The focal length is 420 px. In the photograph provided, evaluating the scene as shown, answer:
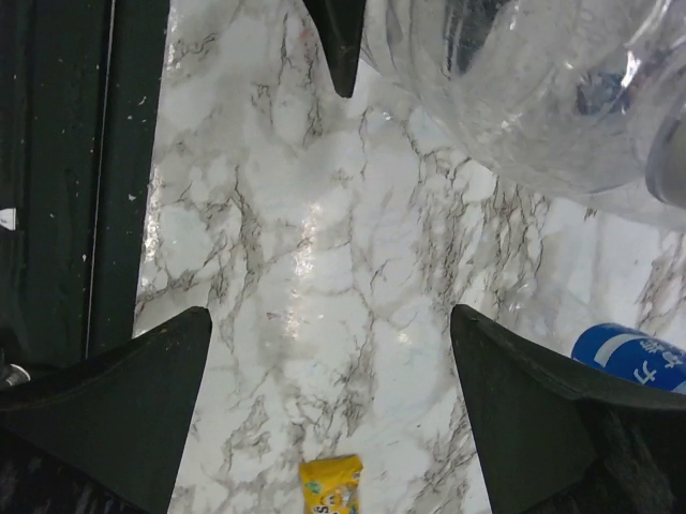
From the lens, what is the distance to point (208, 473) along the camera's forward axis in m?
0.398

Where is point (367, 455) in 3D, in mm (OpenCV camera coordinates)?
(22, 200, 427)

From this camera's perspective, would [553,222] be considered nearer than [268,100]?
No

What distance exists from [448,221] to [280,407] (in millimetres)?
228

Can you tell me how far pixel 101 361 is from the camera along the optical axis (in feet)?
0.316

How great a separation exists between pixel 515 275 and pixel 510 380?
0.322 meters

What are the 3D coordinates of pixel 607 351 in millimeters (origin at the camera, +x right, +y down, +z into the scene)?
(178, 63, 284)

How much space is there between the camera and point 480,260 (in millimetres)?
382

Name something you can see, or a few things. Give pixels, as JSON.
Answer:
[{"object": "blue label band", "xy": [632, 359]}, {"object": "held bottle", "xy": [515, 87]}]

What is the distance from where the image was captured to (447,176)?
1.154 ft

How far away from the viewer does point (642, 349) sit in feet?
0.889

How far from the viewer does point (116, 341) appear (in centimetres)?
34.6

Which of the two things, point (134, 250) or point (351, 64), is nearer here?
point (351, 64)

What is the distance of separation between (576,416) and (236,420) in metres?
0.366

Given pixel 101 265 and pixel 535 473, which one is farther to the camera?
pixel 101 265

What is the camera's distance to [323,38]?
169 millimetres

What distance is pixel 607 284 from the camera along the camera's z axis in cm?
41.8

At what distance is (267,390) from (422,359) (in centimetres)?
14.8
